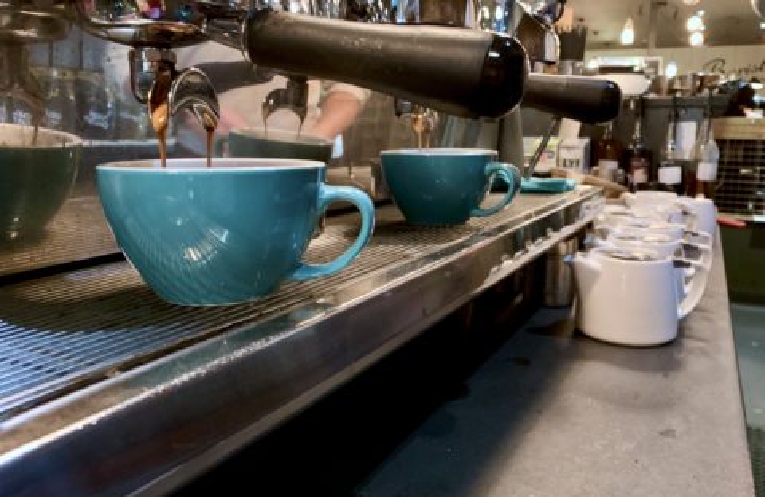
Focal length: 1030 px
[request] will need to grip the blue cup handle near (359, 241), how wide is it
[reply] 1.1 in.
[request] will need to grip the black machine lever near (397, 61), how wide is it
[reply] 1.2 in.
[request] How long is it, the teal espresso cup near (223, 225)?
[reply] 4.6 in.
